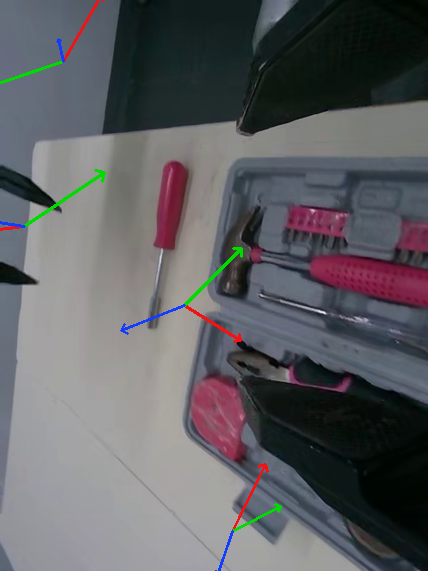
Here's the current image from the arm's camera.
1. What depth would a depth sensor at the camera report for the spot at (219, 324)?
31 cm.
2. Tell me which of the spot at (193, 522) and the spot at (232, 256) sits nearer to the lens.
The spot at (232, 256).
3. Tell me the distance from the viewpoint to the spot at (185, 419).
32 cm.
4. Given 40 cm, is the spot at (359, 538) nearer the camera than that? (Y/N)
Y.
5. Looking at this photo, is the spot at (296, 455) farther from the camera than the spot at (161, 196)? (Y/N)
N.
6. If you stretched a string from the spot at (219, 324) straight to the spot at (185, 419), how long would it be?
9 cm.
